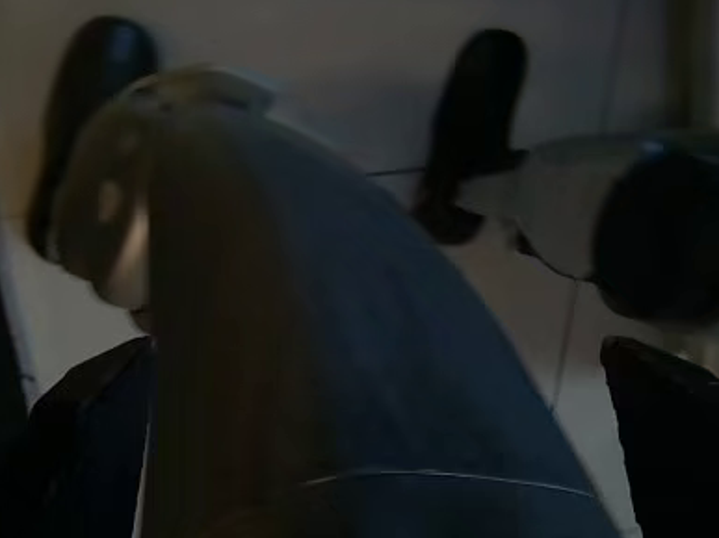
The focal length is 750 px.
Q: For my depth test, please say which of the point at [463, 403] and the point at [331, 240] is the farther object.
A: point at [331, 240]
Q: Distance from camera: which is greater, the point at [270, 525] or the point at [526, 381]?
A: point at [526, 381]
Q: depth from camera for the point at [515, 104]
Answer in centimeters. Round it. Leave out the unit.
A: 61
